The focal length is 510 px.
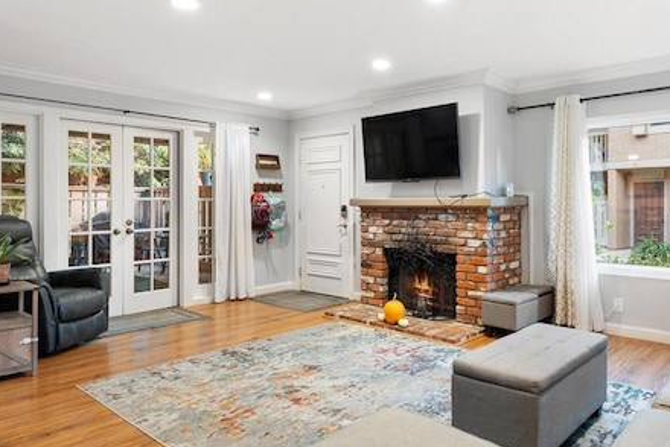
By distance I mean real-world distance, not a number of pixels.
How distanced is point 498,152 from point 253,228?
125 inches

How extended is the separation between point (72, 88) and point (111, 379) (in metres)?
2.97

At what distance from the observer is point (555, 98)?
15.3 ft

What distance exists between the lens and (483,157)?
4603 millimetres

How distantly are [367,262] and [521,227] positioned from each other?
169 cm

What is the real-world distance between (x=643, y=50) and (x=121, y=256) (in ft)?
17.2

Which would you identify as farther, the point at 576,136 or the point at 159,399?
the point at 576,136

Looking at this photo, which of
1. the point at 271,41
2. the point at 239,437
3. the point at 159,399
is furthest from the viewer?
the point at 271,41

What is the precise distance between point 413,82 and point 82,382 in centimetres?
375

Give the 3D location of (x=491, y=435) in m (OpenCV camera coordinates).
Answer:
(0.70, 0.95, 2.23)

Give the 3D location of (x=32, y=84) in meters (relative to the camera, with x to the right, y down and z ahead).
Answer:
(-2.71, -1.27, 4.87)

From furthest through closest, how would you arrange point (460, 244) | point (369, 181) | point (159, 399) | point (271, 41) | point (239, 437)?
1. point (369, 181)
2. point (460, 244)
3. point (271, 41)
4. point (159, 399)
5. point (239, 437)

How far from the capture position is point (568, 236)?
4.44 meters

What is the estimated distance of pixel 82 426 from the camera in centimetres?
282

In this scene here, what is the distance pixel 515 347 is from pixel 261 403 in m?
1.48

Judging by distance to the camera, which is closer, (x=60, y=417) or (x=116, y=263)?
(x=60, y=417)

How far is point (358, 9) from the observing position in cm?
315

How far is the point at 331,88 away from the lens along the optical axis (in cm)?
542

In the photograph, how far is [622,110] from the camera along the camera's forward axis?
4.23m

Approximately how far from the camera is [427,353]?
388 cm

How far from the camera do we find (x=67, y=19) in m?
3.47

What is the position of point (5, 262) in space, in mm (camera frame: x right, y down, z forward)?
(-2340, 275, 3898)
